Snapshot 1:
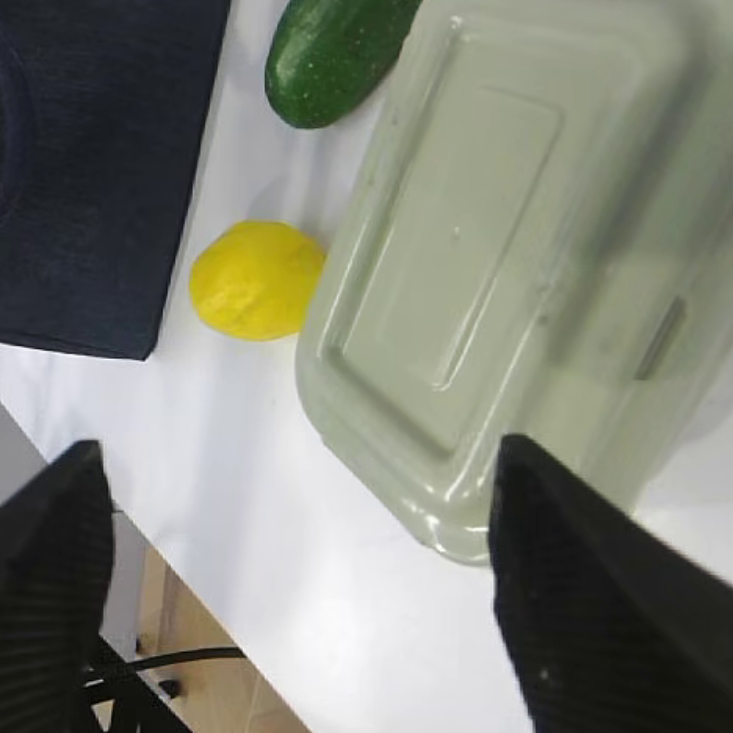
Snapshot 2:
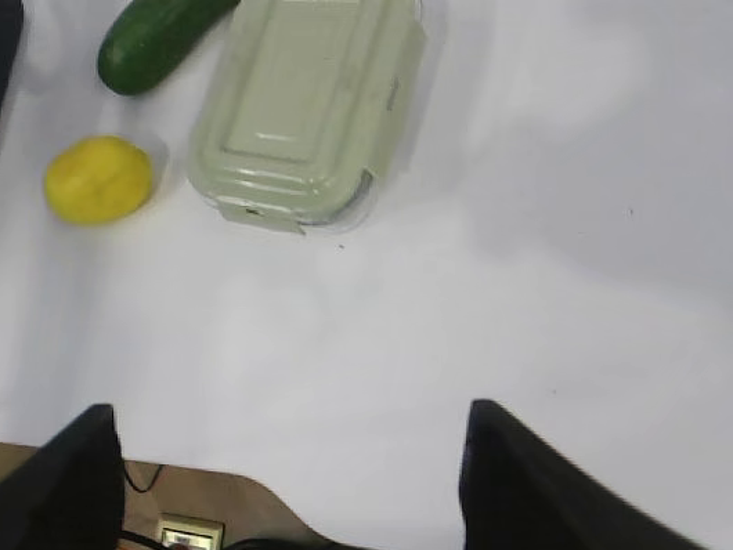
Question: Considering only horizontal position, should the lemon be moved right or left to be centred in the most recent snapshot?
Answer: right

